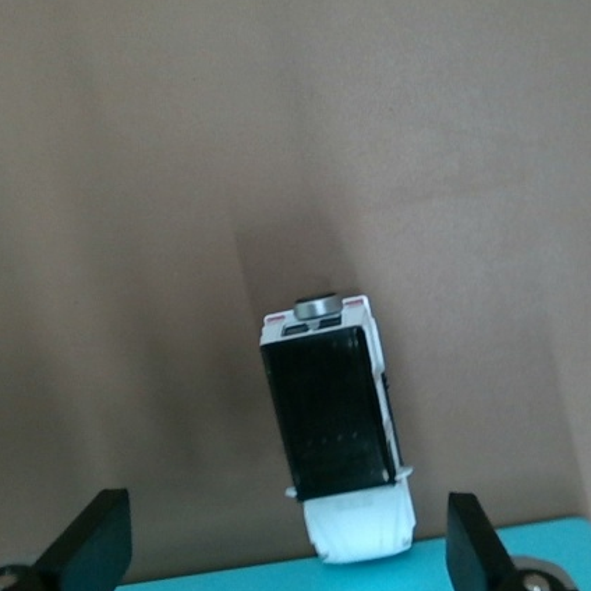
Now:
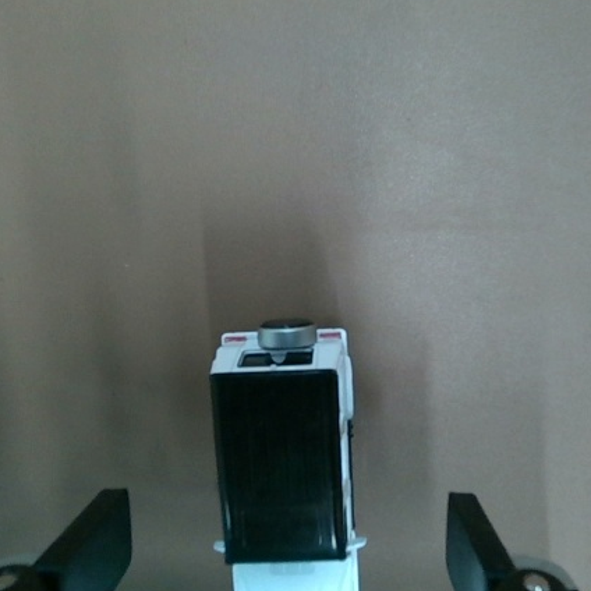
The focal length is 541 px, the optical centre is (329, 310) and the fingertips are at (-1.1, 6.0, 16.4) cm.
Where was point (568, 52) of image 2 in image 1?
[518, 26]
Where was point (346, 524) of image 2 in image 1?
[392, 455]
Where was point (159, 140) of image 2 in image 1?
[183, 163]
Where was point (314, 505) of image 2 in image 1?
[362, 442]
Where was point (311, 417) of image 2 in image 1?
[348, 368]
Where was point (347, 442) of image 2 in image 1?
[383, 388]
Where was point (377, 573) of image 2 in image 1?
[429, 503]
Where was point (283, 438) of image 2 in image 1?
[328, 389]
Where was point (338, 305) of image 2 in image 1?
[357, 277]
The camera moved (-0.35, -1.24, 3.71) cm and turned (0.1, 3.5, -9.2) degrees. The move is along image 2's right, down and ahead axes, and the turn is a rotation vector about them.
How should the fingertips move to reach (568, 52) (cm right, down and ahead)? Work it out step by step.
Match in image 1: (518, 26)
Lens distortion: small
Without the rotation = (518, 26) rotated by (-0.1, -3.5, 9.2) degrees = (523, 64)
Parallax in x = 523 - 568 = -45 px
Pixels from centre = 523 - 329 = 194 px
Depth = (focal length · move right - pixels from centre · move ahead) / parallax = (541 · (-0.35) - 194 · 3.71) / (-45) = (-189.35 - 719.74) / (-45) = -909.09 / (-45) = 20.2 cm
Right of the camera = (x - centre x) · depth / focal length = (568 - 329) · 20.2 / 541 = 8.9 cm
Down from the camera = (y - centre y) · depth / focal length = (52 - 310) · 20.2 / 541 = -9.6 cm
From the fingertips = (right, down, depth) - fingertips = (8.9, -9.6, 20.2) - (-1.1, 6.0, 16.4) = (10.0, -15.6, 3.8) cm
Would the fingertips close on that exact spot? no
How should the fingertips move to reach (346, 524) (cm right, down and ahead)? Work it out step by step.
Match in image 1: (392, 455)
Lens distortion: small
Without the rotation = (392, 455) rotated by (-0.1, -3.5, 9.2) degrees = (335, 461)
Parallax in y = 461 - 524 = -63 px
Pixels from centre = 461 - 310 = 151 px
Depth = (focal length · move down - pixels from centre · move ahead) / parallax = (541 · (-1.24) - 151 · 3.71) / (-63) = (-670.84 - 560.21) / (-63) = -1231.05 / (-63) = 19.5 cm
Right of the camera = (x - centre x) · depth / focal length = (346 - 329) · 19.5 / 541 = 0.6 cm
Down from the camera = (y - centre y) · depth / focal length = (524 - 310) · 19.5 / 541 = 7.7 cm
From the fingertips = (right, down, depth) - fingertips = (0.6, 7.7, 19.5) - (-1.1, 6.0, 16.4) = (1.7, 1.7, 3.1) cm
Would the fingertips close on that exact spot? no
